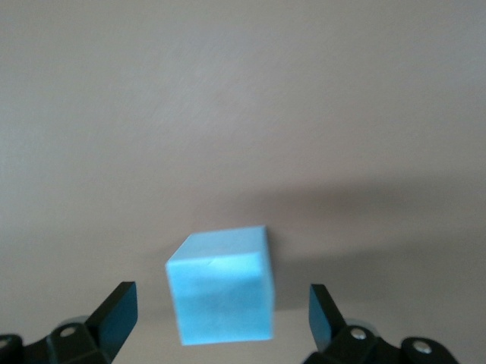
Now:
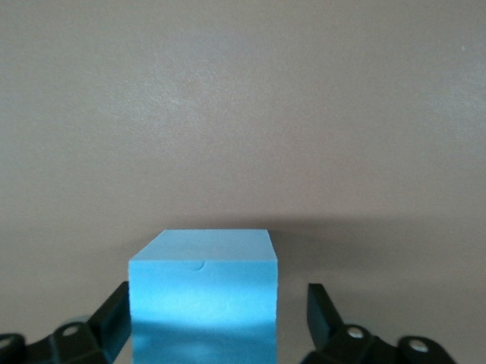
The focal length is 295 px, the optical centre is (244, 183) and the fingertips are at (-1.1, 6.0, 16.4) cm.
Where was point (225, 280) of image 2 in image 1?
[227, 271]
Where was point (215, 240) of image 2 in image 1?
[222, 240]
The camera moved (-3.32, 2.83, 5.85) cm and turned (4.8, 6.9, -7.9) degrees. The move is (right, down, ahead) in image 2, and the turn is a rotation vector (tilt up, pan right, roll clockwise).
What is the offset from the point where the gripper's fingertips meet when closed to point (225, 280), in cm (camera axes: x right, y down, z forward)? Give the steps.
Same point in image 1: (227, 271)
Lens distortion: small
Corrected for the turn = (227, 271) rotated by (-4.8, -6.9, 7.9) degrees = (176, 295)
Disparity in x = 176 - 225 = -49 px
Pixels from centre = 176 - 244 = -68 px
Depth = (focal length · move right - pixels from centre · move ahead) / disparity = (295 · (-3.32) - (-68) · 5.85) / (-49) = (-979.4 - (-397.8)) / (-49) = -581.6 / (-49) = 11.9 cm
Right of the camera = (x - centre x) · depth / focal length = (225 - 244) · 11.9 / 295 = -0.8 cm
Down from the camera = (y - centre y) · depth / focal length = (280 - 183) · 11.9 / 295 = 3.9 cm
Offset = (right, down, depth) - fingertips = (-0.8, 3.9, 11.9) - (-1.1, 6.0, 16.4) = (0.3, -2.1, -4.5) cm
Would the fingertips close on that exact spot? no
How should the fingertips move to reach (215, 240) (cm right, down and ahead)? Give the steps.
Same point in image 1: (222, 240)
Lens distortion: small
Corrected for the turn = (222, 240) rotated by (-4.8, -6.9, 7.9) degrees = (175, 261)
Disparity in x = 175 - 215 = -40 px
Pixels from centre = 175 - 244 = -69 px
Depth = (focal length · move right - pixels from centre · move ahead) / disparity = (295 · (-3.32) - (-69) · 5.85) / (-40) = (-979.4 - (-403.65)) / (-40) = -575.75 / (-40) = 14.4 cm
Right of the camera = (x - centre x) · depth / focal length = (215 - 244) · 14.4 / 295 = -1.4 cm
Down from the camera = (y - centre y) · depth / focal length = (240 - 183) · 14.4 / 295 = 2.8 cm
Offset = (right, down, depth) - fingertips = (-1.4, 2.8, 14.4) - (-1.1, 6.0, 16.4) = (-0.3, -3.2, -2.0) cm
Would the fingertips close on that exact spot? no
